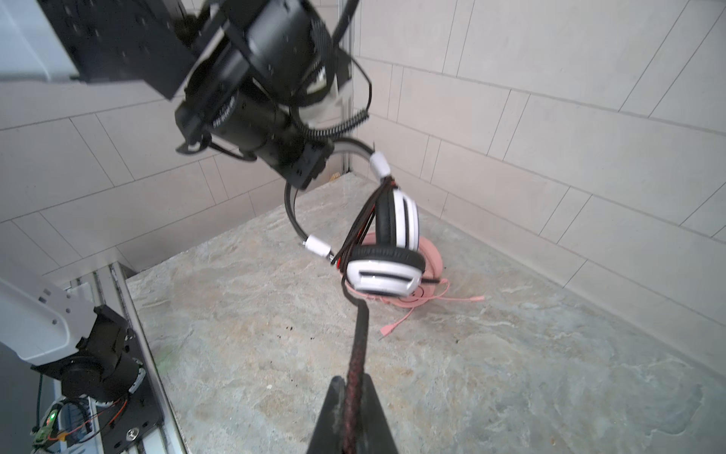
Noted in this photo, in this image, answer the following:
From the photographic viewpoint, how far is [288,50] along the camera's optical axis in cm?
19.2

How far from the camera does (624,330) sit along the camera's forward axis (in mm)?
509

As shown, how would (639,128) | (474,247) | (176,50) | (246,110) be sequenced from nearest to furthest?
1. (176,50)
2. (246,110)
3. (639,128)
4. (474,247)

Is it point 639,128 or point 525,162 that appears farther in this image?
point 525,162

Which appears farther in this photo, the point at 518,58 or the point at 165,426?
the point at 518,58

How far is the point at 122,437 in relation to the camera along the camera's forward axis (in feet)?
1.214

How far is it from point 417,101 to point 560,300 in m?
0.556

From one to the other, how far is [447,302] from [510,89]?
16.87 inches

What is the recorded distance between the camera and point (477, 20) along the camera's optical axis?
19.96 inches

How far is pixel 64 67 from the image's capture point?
0.509 ft

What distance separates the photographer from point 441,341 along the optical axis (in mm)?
486

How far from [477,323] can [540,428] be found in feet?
0.564

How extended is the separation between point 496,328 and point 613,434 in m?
0.197

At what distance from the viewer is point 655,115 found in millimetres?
396

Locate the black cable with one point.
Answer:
(359, 346)

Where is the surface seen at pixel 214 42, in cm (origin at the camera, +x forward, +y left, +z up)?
(19.4, 10.2, 14.3)

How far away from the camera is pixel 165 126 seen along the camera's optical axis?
1.829ft

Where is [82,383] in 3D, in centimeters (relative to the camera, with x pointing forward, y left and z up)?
(33.0, 34.7, -16.8)
